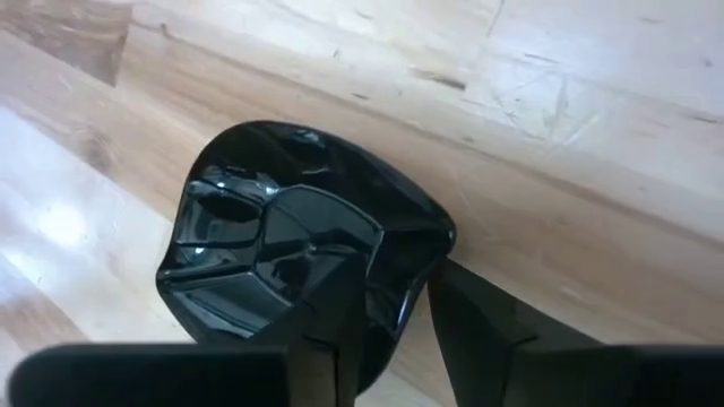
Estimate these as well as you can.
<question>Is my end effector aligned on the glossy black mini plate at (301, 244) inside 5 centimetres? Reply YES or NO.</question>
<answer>YES</answer>
